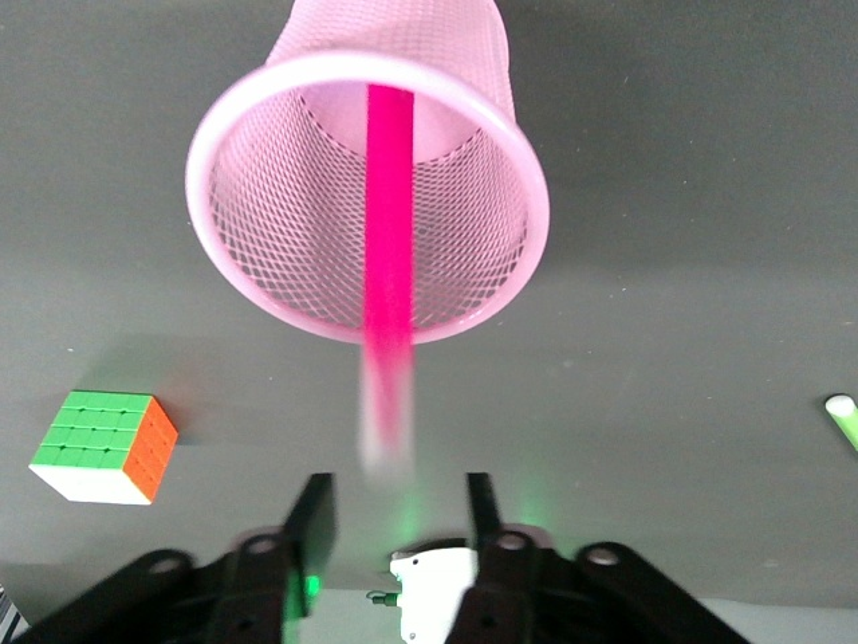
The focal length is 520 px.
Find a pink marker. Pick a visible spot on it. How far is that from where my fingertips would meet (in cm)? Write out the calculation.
Where the fingertips would meet: at (400, 524), depth ≈ 16.4 cm
Pink marker: at (389, 238), depth ≈ 13.5 cm
Ahead = object depth − fingertip depth = 13.5 − 16.4 = -2.9 cm
Right of the fingertips ≈ -0.1 cm
Down from the fingertips ≈ -8.6 cm
Distance = √(ahead² + right² + down²) = √((-2.9)² + (-0.1)² + (-8.6)²) = 9.1 cm
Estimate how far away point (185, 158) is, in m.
0.23
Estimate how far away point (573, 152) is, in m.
0.22
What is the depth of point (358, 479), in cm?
47.8
